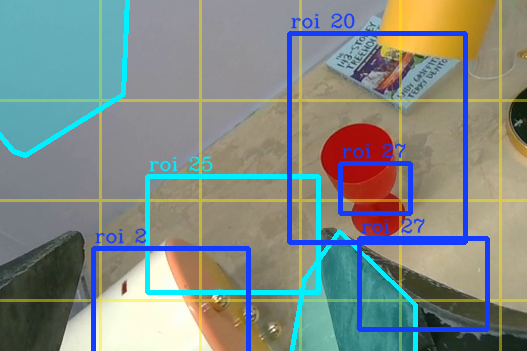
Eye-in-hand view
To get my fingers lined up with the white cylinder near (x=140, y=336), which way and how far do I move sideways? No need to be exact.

Left 0.06m.

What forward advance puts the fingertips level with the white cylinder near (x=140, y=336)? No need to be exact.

Around 0.05m.

